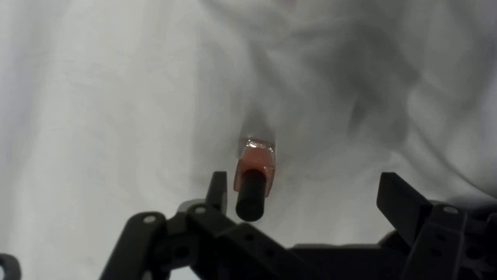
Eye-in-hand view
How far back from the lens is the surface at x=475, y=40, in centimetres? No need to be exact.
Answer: Approx. 19 cm.
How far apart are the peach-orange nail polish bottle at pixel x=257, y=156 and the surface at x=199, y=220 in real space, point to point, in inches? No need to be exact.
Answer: Approx. 4 in.
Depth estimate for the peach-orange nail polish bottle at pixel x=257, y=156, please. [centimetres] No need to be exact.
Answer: Approx. 21 cm.
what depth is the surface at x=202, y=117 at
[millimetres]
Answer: Approx. 228 mm.
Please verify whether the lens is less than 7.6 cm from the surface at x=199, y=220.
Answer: No.
